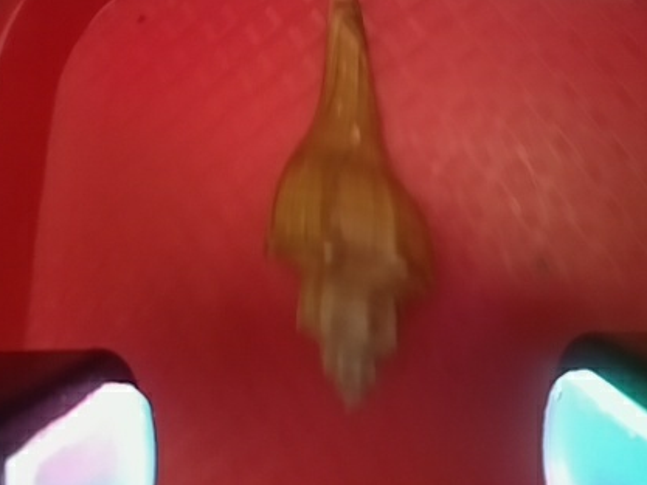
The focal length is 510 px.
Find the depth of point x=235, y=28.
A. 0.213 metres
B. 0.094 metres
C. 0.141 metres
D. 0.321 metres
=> C.
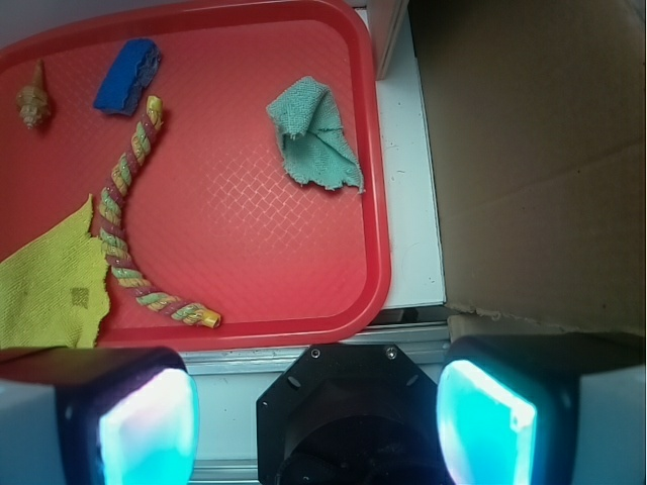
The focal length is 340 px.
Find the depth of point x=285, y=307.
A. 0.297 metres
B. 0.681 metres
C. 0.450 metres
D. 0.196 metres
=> A.
